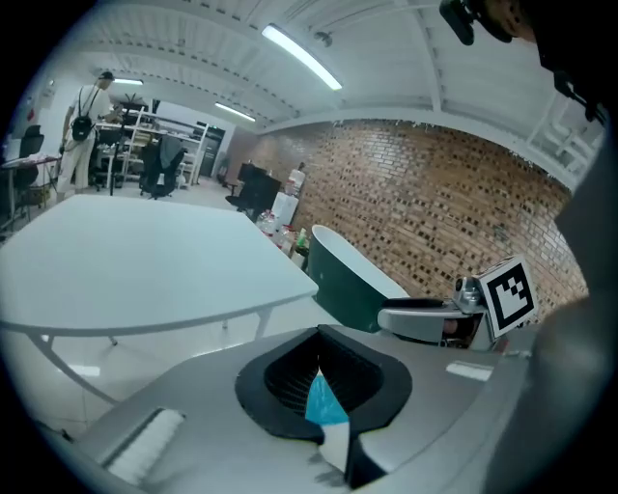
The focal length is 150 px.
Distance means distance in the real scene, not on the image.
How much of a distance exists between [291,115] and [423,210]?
363.5cm

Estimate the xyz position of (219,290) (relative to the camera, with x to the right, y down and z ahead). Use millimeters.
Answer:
(-167, 76, 234)

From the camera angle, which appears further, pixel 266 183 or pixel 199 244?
pixel 266 183

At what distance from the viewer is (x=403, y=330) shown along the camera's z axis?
13.9 cm

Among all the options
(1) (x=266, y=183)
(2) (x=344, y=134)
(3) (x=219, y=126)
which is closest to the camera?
(2) (x=344, y=134)

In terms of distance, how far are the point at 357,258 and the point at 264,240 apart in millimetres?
1367

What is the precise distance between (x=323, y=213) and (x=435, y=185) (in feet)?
4.88

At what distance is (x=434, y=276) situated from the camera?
1183 millimetres

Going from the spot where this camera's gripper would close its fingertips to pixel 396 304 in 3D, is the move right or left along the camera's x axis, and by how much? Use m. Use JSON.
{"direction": "right", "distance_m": 0.116}

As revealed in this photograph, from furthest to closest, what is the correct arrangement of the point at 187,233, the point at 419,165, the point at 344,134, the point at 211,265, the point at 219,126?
the point at 219,126 → the point at 344,134 → the point at 419,165 → the point at 187,233 → the point at 211,265

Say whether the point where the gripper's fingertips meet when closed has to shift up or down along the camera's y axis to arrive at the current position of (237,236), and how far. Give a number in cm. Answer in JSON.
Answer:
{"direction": "up", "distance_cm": 9.4}

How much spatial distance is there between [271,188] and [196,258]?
9.249 feet

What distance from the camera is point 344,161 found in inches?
75.23

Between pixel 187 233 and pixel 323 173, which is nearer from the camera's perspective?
pixel 187 233

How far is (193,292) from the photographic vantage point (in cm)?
20.1

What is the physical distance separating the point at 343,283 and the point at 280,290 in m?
0.95

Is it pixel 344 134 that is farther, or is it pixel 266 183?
pixel 266 183

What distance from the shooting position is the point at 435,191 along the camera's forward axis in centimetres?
116.9

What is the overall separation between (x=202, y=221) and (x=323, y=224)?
5.957 feet

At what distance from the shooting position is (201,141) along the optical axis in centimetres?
278.7

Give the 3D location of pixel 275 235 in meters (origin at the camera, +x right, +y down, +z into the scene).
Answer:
(-0.538, -0.201, 2.136)

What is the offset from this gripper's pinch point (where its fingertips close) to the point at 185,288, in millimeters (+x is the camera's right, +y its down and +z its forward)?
(-223, 13, 90)

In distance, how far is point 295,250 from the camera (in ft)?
5.66

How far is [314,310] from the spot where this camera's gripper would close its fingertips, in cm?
132.8

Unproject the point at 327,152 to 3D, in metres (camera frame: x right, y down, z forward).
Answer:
(0.262, -1.574, 2.113)

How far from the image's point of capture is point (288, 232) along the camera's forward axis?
5.980 feet

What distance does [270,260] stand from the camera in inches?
15.78
